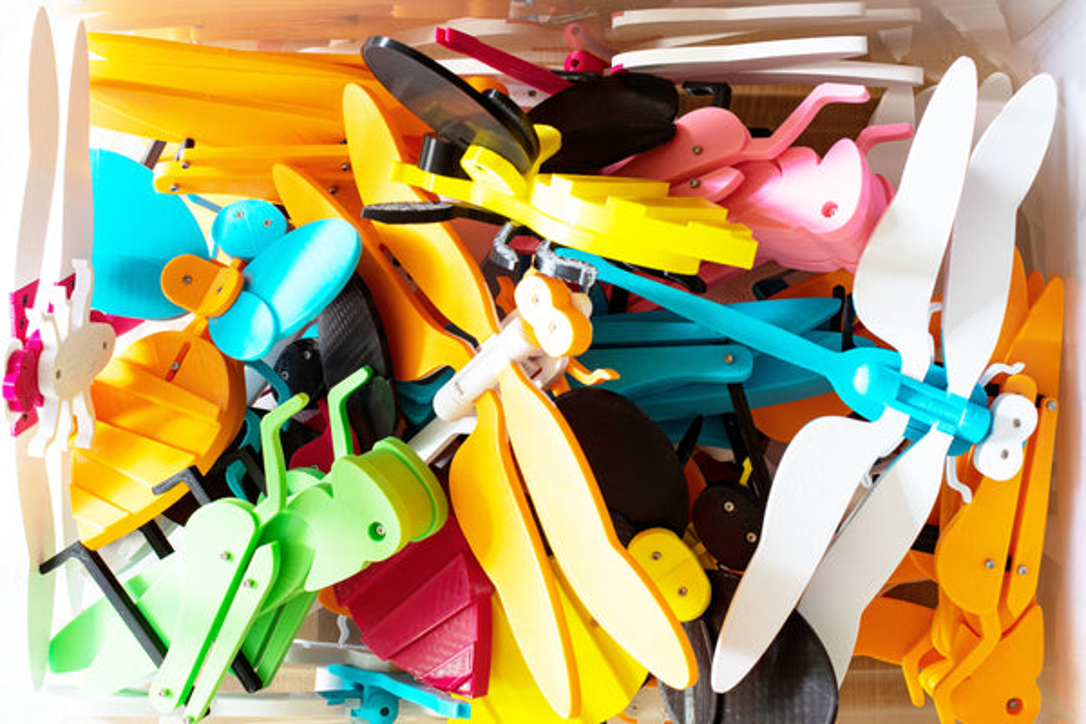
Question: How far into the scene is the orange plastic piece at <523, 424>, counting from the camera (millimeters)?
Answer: roughly 407 millimeters

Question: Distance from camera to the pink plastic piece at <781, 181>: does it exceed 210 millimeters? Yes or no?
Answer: yes

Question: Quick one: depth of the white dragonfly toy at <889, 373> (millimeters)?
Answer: roughly 420 millimeters

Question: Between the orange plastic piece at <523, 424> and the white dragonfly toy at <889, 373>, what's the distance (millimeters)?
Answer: roughly 98 millimeters

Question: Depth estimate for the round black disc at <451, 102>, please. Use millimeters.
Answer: roughly 398 millimeters

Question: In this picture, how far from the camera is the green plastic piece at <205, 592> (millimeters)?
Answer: roughly 431 millimeters

